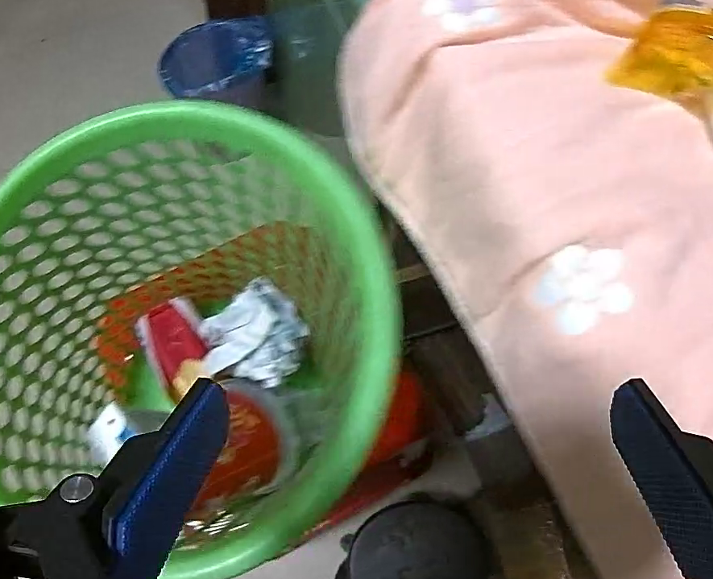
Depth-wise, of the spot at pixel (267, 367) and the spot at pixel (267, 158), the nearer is the spot at pixel (267, 158).
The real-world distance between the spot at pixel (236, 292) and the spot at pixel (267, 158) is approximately 19.6 cm.
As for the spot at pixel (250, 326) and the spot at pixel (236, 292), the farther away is the spot at pixel (236, 292).
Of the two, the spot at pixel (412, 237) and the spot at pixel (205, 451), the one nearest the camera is the spot at pixel (205, 451).
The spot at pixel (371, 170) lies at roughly 31.1 cm from the camera.
